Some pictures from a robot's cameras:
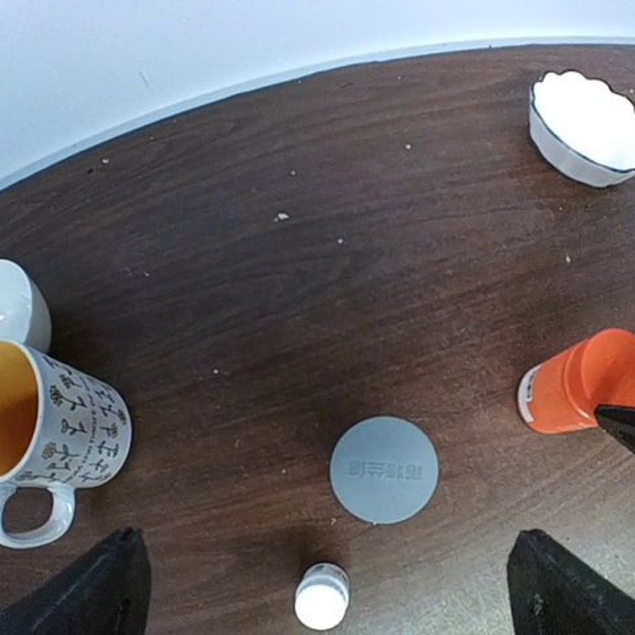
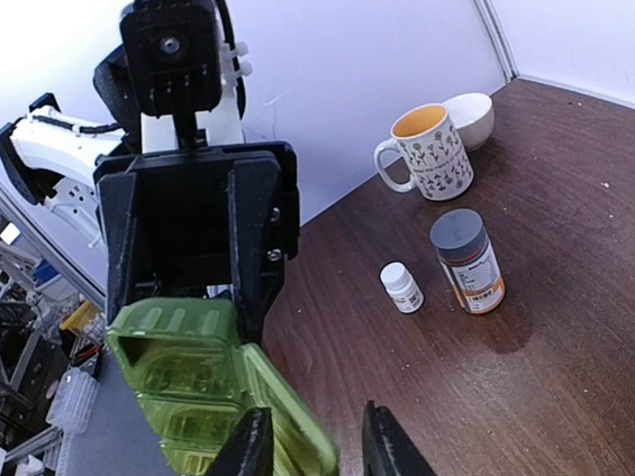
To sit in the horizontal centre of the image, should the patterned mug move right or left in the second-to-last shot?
right
